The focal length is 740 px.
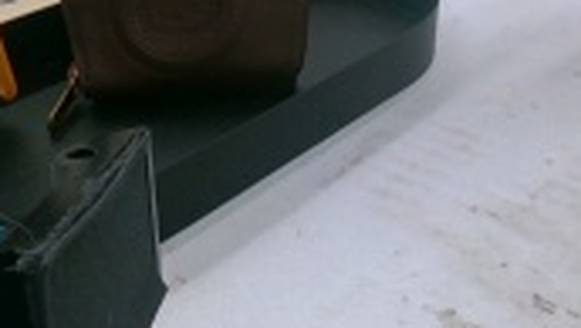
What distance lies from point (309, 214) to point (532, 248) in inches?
3.25

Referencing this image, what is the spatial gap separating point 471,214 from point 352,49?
5.65 inches

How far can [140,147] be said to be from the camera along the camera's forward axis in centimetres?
10.0

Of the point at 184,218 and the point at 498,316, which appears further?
the point at 184,218

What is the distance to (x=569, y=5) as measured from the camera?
0.427 metres

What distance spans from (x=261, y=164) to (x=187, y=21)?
0.075 meters

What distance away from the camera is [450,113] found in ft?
1.095

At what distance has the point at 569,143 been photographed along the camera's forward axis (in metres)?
0.309

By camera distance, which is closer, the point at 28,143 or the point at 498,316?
the point at 498,316

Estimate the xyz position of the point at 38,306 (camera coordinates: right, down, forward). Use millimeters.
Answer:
(-25, 14, 73)

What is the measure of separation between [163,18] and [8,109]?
0.091 meters

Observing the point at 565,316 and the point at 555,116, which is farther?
the point at 555,116

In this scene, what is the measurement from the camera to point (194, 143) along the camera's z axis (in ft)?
1.053

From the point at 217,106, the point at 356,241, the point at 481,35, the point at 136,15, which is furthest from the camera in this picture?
the point at 481,35

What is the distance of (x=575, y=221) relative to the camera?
26.8 cm

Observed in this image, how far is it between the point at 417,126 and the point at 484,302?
10.8cm

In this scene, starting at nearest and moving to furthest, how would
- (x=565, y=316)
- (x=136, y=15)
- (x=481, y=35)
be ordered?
(x=565, y=316) → (x=136, y=15) → (x=481, y=35)

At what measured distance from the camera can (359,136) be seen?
0.321 meters

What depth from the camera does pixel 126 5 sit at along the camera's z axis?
0.316 meters

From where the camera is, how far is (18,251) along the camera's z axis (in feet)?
0.248

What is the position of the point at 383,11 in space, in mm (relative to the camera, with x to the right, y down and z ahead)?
(54, -87, 420)

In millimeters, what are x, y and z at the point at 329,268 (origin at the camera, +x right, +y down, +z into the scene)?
(14, 36, 254)

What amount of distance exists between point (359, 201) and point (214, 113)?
9.2cm
